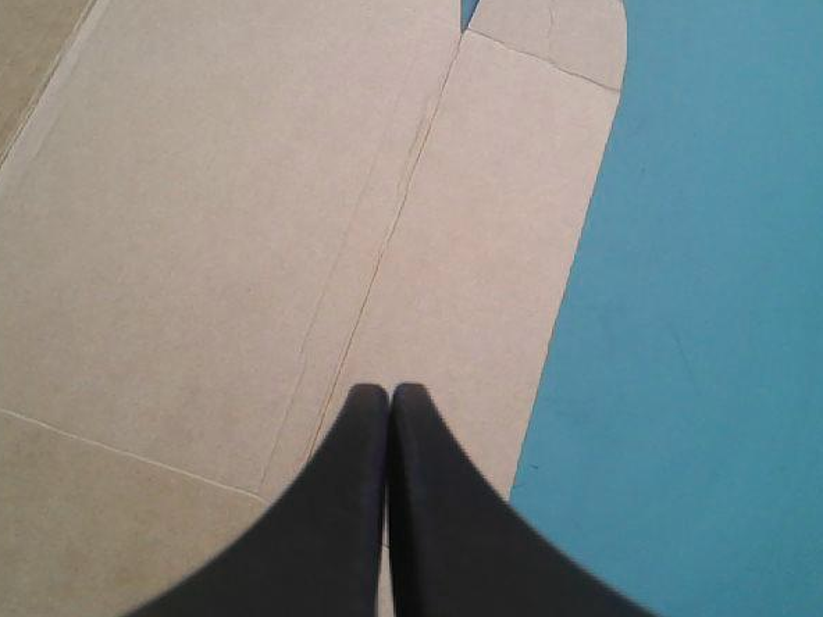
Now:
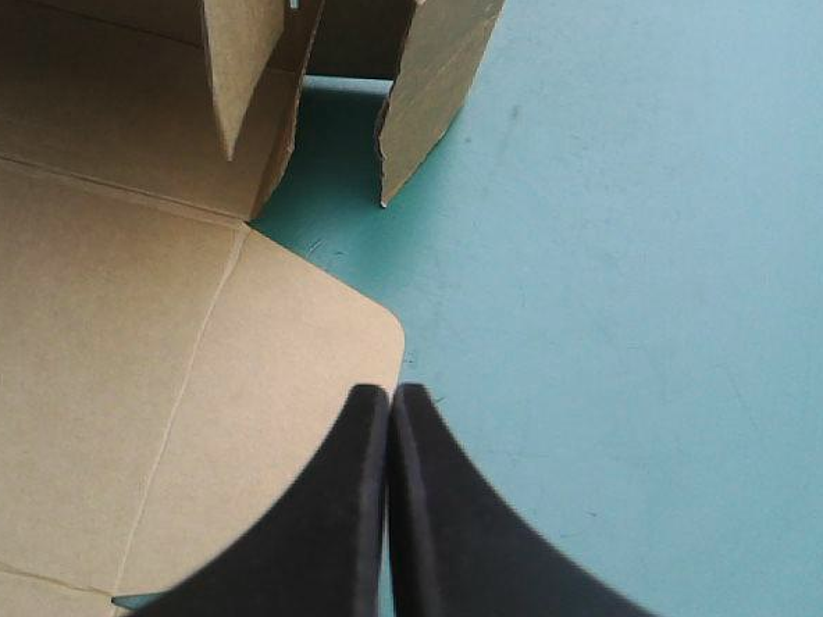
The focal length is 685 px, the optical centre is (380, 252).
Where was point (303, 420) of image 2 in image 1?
[258, 381]
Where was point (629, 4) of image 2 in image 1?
out of view
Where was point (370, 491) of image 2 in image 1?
on the gripper
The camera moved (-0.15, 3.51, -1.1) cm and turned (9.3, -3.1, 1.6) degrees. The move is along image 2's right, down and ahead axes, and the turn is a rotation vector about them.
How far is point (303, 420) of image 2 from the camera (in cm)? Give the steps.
Match in image 1: (258, 381)
Lens distortion: small
Corrected for the turn = (258, 381) rotated by (-9.3, 3.1, -1.6) degrees = (297, 502)
Disparity in y = 502 - 420 = 82 px
Pixels from centre = 502 - 252 = 250 px
Depth = (focal length × move down - pixels from centre × move ahead) / disparity = (685 × 3.51 - 250 × (-1.1)) / 82 = (2404.35 - (-275)) / 82 = 2679.35 / 82 = 32.7 cm
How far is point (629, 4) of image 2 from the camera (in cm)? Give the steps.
Match in image 1: out of view, so can't triangulate
Estimated depth ≈ 46.7 cm
